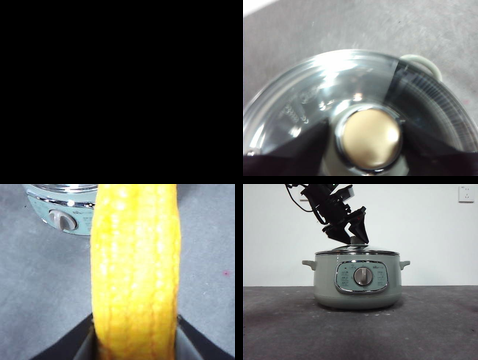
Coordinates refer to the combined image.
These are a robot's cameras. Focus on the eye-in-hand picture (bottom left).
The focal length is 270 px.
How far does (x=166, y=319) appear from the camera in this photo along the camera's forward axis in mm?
101

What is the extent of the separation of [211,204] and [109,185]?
38.3cm

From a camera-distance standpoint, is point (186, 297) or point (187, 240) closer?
point (186, 297)

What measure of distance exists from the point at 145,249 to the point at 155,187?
0.024 m

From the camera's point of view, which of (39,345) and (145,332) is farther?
(39,345)

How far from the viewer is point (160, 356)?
0.104m

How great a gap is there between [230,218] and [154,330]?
38.0 centimetres

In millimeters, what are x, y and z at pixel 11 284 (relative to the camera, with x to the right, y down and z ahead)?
(-171, 20, 457)

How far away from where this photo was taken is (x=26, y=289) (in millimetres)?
449

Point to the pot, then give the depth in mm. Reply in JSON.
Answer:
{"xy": [60, 213], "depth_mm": 367}

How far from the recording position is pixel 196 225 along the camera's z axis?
0.431m

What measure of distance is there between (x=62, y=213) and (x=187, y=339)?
0.301 metres

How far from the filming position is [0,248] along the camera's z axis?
1.598 feet

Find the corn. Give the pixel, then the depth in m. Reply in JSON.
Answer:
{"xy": [134, 274], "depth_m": 0.097}

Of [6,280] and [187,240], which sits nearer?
[187,240]

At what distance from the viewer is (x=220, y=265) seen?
39.9 centimetres

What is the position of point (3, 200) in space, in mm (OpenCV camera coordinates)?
(-212, -135, 527)

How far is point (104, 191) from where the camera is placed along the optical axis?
10.1 centimetres

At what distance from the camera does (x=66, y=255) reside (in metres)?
0.459
